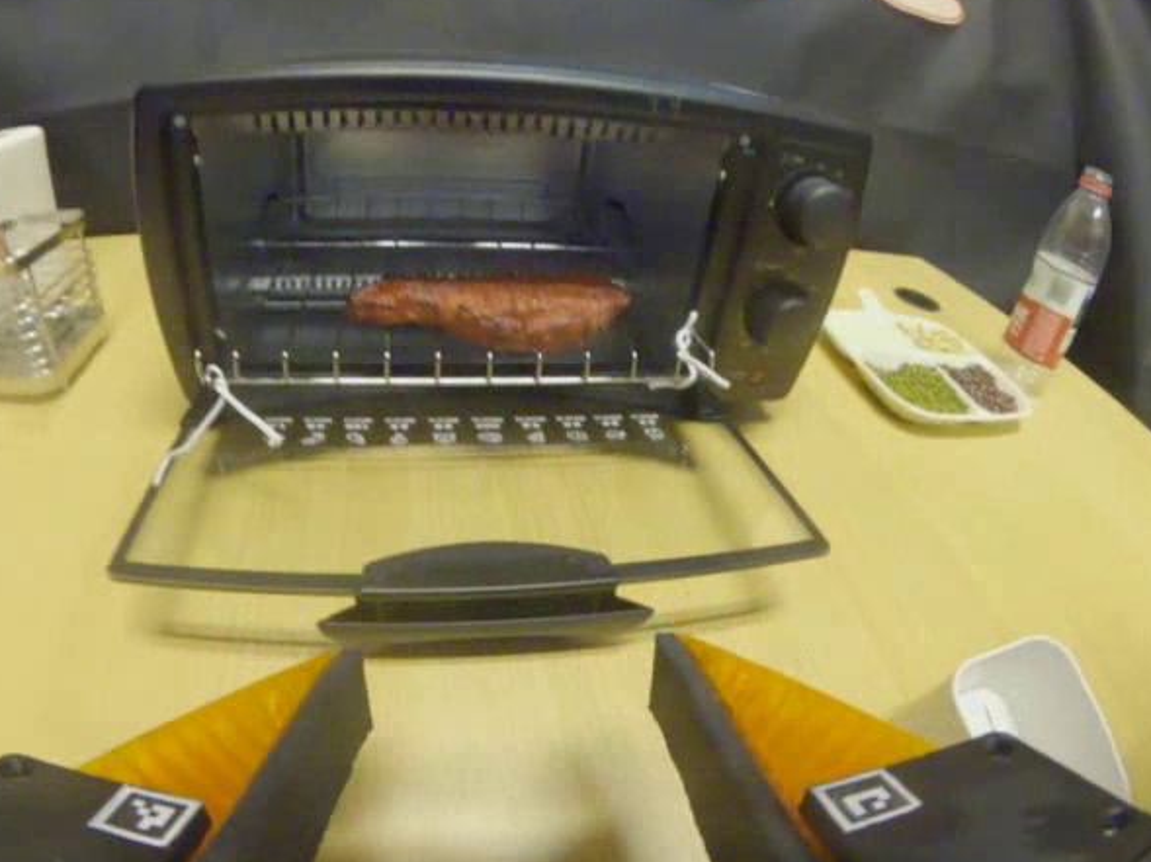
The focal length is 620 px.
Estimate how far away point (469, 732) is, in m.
0.194
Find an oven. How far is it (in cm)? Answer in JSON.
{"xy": [620, 290], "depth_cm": 32.8}
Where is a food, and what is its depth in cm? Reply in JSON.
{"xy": [516, 315], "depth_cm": 31.2}
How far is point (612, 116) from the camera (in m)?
0.252
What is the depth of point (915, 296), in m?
0.574
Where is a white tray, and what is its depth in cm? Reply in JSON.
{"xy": [864, 335], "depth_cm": 44.9}
